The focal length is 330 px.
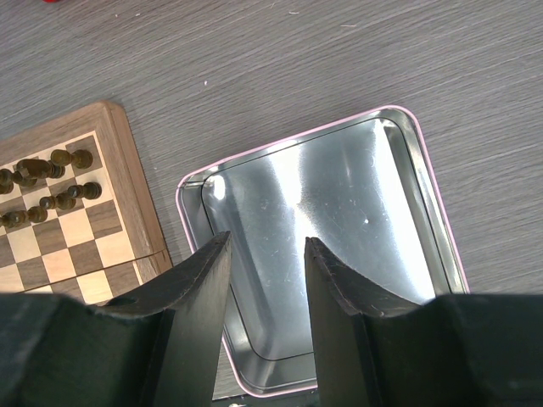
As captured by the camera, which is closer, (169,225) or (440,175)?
(440,175)

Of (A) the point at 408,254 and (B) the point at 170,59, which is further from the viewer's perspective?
(B) the point at 170,59

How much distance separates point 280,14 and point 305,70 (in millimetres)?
53

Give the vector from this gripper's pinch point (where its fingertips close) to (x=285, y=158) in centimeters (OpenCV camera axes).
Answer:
(1.4, -5.6, 13.8)

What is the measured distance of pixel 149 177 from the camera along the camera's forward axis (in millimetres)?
314

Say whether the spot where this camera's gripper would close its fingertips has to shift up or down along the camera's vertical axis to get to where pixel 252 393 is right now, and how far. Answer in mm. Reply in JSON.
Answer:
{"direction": "down", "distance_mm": 128}

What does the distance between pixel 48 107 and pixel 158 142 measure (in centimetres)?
12.2

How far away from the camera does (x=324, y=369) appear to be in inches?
3.79

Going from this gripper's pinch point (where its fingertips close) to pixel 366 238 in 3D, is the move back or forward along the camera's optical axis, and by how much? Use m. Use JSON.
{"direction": "forward", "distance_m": 0.133}

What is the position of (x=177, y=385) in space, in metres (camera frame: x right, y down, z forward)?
(-0.020, 0.039, 0.070)

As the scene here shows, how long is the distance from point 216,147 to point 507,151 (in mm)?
239

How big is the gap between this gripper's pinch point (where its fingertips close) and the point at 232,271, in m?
0.17

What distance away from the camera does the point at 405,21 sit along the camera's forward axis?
26.5 cm

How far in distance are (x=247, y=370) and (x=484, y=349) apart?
27.7cm

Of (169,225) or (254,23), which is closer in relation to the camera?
(254,23)

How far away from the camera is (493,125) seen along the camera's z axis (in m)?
0.26

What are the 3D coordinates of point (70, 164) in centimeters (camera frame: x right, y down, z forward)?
(-18.3, -3.5, 29.9)

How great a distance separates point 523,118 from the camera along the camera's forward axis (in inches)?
10.06

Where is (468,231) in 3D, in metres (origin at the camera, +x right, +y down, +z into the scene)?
(0.160, 0.023, 0.269)

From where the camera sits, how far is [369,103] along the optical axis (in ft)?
0.90

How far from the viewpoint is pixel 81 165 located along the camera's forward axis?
0.29 m

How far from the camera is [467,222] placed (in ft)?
0.88

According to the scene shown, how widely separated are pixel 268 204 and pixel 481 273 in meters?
0.18

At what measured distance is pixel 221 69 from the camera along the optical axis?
0.29m

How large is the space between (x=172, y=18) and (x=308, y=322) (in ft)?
0.98
